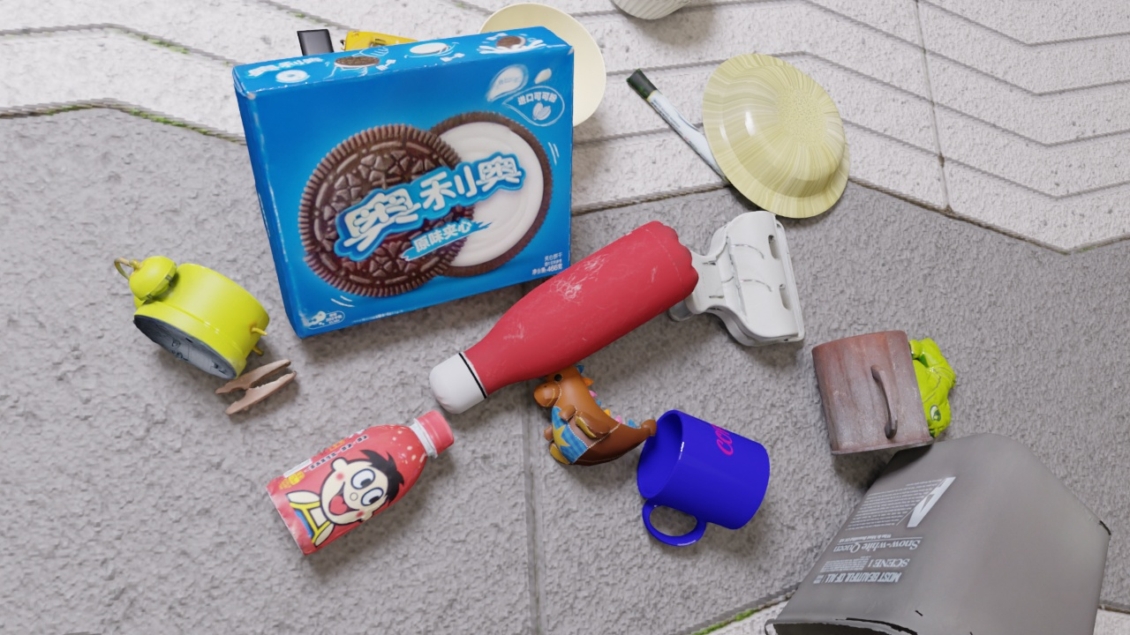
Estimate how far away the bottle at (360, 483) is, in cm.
61.4
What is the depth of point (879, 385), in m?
0.699
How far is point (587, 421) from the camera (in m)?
0.656
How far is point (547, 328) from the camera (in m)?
0.640
